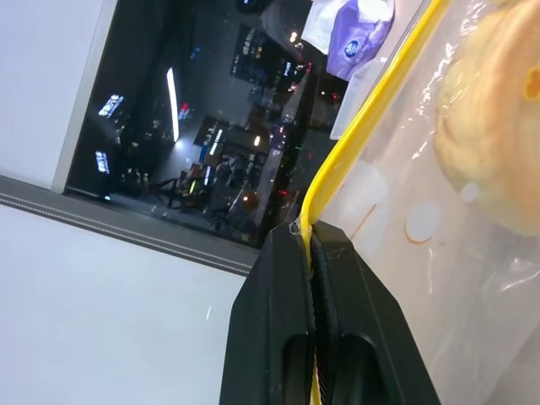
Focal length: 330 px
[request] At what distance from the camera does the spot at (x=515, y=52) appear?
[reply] 4.0 inches
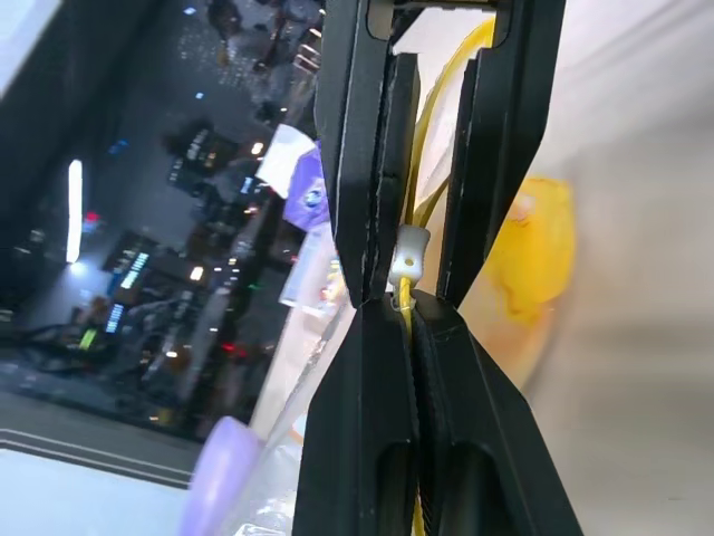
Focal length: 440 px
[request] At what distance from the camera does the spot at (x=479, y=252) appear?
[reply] 3.7 inches
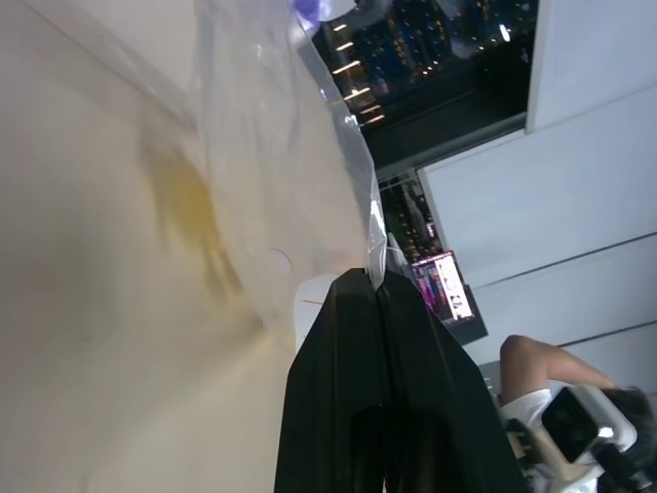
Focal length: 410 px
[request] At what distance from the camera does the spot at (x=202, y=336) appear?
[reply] 7.1 inches
